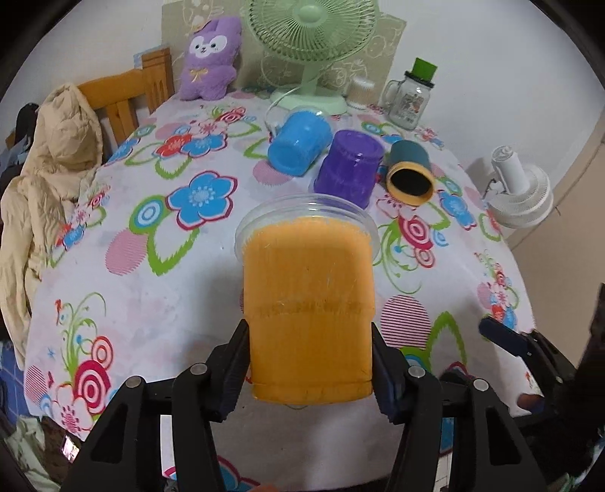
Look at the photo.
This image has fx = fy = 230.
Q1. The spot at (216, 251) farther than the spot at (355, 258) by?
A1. The difference in camera distance, the spot at (216, 251) minus the spot at (355, 258), is 5 inches.

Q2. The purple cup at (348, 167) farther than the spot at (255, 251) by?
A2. The difference in camera distance, the purple cup at (348, 167) minus the spot at (255, 251), is 4 inches.

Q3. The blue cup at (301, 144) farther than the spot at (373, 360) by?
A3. The difference in camera distance, the blue cup at (301, 144) minus the spot at (373, 360), is 6 inches.

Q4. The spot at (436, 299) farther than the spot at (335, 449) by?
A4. The difference in camera distance, the spot at (436, 299) minus the spot at (335, 449), is 3 inches.

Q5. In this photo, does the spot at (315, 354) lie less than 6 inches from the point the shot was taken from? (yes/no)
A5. Yes.

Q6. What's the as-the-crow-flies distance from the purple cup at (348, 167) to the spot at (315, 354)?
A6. A straight line from the purple cup at (348, 167) to the spot at (315, 354) would be 7 inches long.

